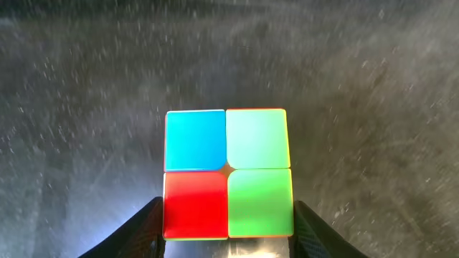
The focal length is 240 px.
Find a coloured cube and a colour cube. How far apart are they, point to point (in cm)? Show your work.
Coloured cube: pixel (257, 138), depth ~ 9.0 cm
Colour cube: pixel (237, 205), depth ~ 8.5 cm
Difference in the image plane ~ 2.5 cm
Depth difference = 9.0 - 8.5 = 0.5 cm
Total distance = sqrt(difference in the image plane**2 + depth difference**2) = sqrt(2.5**2 + 0.5**2) = 2.5 cm
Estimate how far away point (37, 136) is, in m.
0.166
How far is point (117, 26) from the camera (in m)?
0.184
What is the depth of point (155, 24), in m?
0.185
